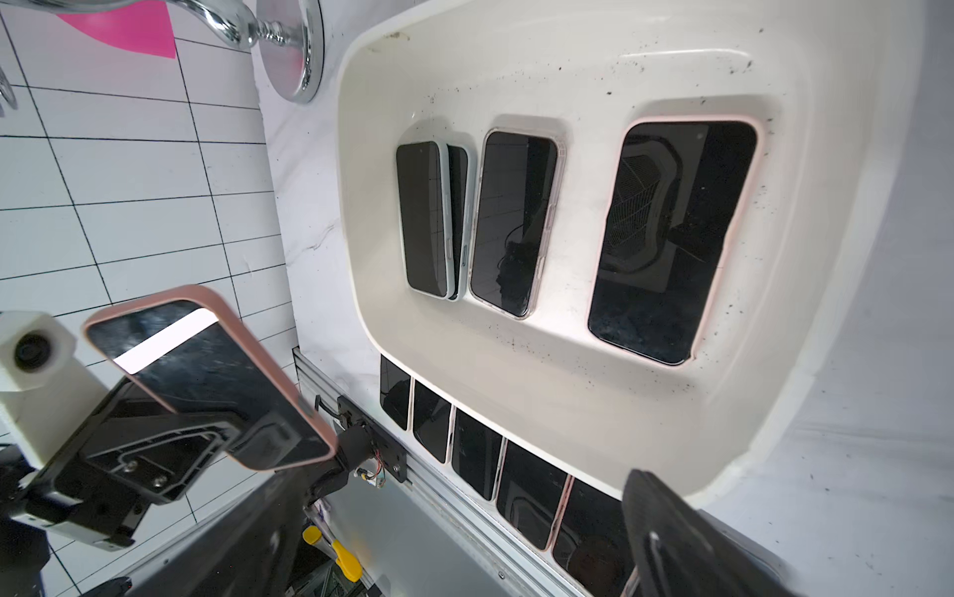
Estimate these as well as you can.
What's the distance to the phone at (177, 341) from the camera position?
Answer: Somewhere near 6.2 in.
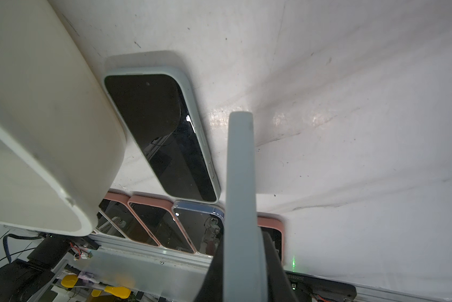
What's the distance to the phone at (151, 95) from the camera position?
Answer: Somewhere near 5.5 in.
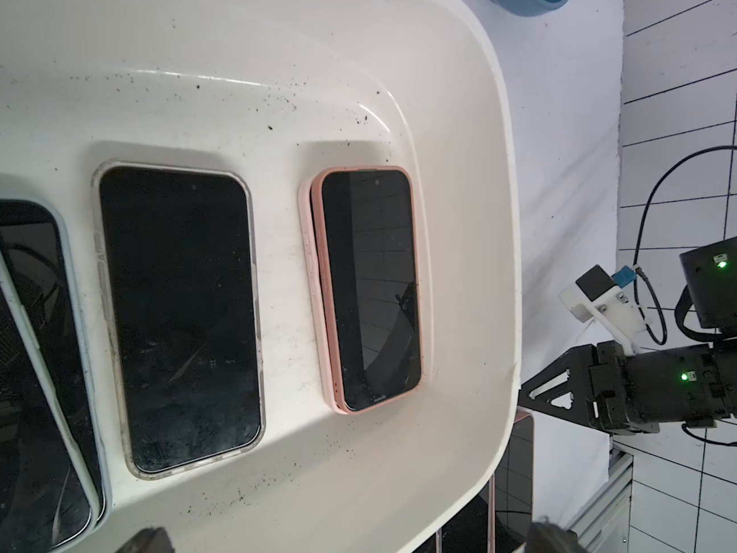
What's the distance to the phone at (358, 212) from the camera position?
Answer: Somewhere near 9.7 in.
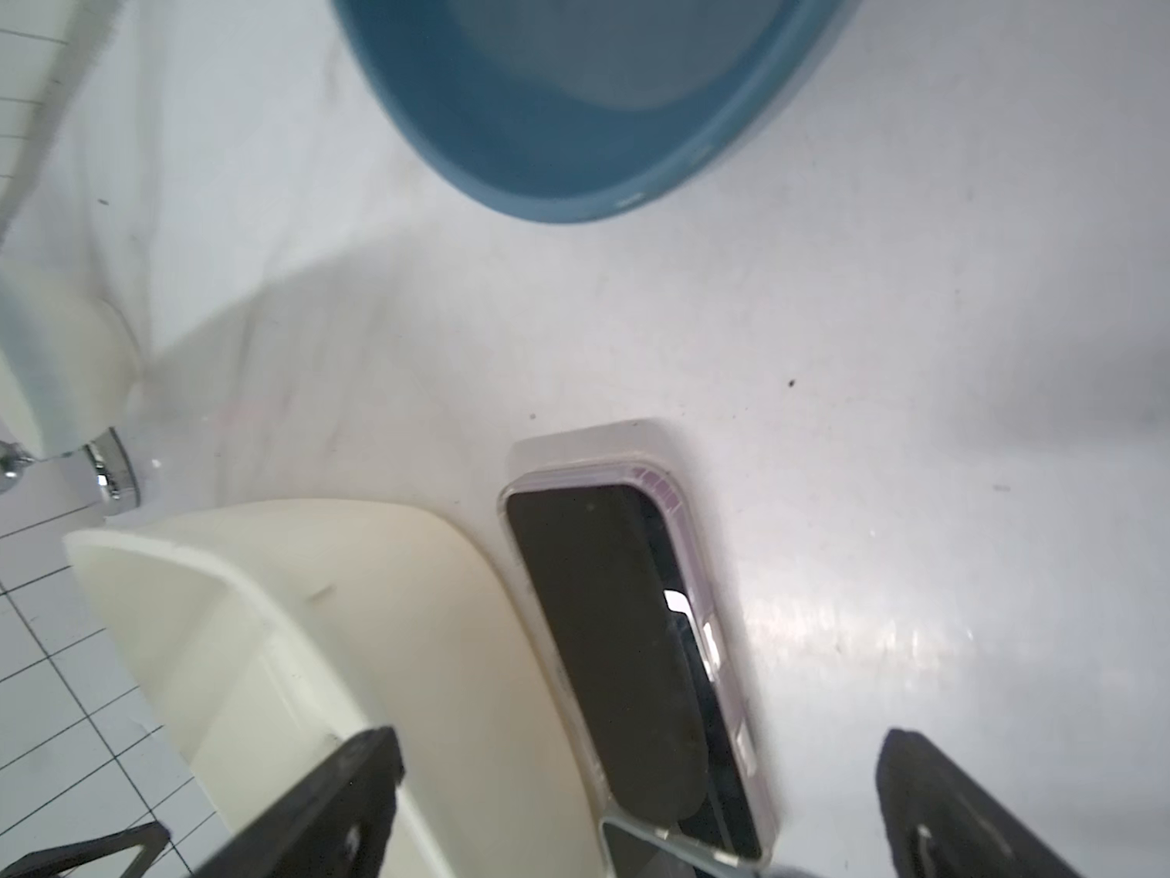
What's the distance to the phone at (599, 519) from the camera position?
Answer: Somewhere near 6.7 in.
